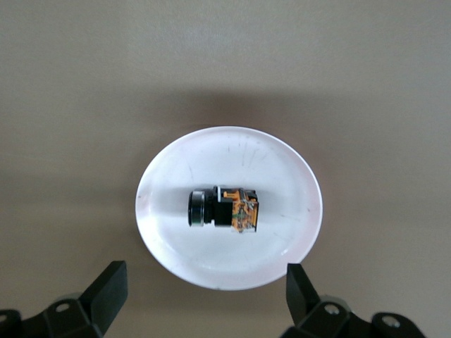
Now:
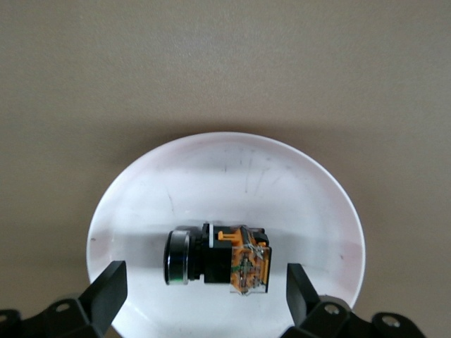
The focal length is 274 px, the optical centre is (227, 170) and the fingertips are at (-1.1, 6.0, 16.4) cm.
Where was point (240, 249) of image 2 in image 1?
[238, 203]
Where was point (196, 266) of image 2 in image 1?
[209, 214]
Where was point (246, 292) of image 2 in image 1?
[242, 231]
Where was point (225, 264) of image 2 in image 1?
[228, 213]
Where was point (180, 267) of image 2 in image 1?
[199, 215]
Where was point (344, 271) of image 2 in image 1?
[310, 219]
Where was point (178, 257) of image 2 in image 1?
[197, 208]
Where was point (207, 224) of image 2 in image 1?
[216, 187]
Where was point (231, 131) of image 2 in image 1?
[233, 125]
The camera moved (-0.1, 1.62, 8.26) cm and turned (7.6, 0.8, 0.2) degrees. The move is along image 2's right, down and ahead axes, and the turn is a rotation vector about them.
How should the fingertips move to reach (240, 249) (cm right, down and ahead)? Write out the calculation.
Same point in image 1: (238, 203)
Lens distortion: small
Corrected for the turn = (238, 203) rotated by (-7.6, -0.8, -0.2) degrees = (235, 241)
Parallax in y = 241 - 249 = -8 px, too small to triangulate
Estimated depth: about 17.0 cm
Right of the camera = (x - centre x) * depth / focal length = (240 - 227) * 17.0 / 274 = 0.8 cm
Down from the camera = (y - centre y) * depth / focal length = (249 - 170) * 17.0 / 274 = 4.9 cm
Offset = (right, down, depth) - fingertips = (0.8, 4.9, 17.0) - (-1.1, 6.0, 16.4) = (1.9, -1.1, 0.6) cm
Between the fingers? maybe
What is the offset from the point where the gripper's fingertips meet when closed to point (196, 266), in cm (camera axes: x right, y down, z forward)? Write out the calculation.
Same point in image 1: (209, 214)
Lens distortion: small
Corrected for the turn = (209, 214) rotated by (-7.6, -0.8, -0.2) degrees = (205, 252)
Parallax in y = 252 - 266 = -14 px
Pixels from centre = 252 - 170 = 82 px
Depth = (focal length * move down - pixels from centre * move ahead) / parallax = (274 * 1.62 - 82 * 8.26) / (-14) = (443.88 - 677.32) / (-14) = -233.44 / (-14) = 16.7 cm
Right of the camera = (x - centre x) * depth / focal length = (196 - 227) * 16.7 / 274 = -1.9 cm
Down from the camera = (y - centre y) * depth / focal length = (266 - 170) * 16.7 / 274 = 5.9 cm
Offset = (right, down, depth) - fingertips = (-1.9, 5.9, 16.7) - (-1.1, 6.0, 16.4) = (-0.8, -0.1, 0.3) cm
Between the fingers? yes
